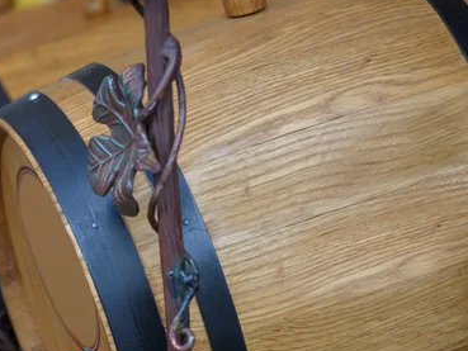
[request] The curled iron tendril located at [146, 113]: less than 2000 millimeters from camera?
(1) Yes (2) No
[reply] 1
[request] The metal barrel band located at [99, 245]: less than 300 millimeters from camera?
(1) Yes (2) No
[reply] 2
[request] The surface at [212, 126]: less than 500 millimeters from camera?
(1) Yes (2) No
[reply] 2
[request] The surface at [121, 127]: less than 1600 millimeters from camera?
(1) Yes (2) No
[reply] 1
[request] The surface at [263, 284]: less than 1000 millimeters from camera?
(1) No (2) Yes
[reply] 2
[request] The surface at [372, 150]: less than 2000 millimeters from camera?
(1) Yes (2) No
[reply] 1
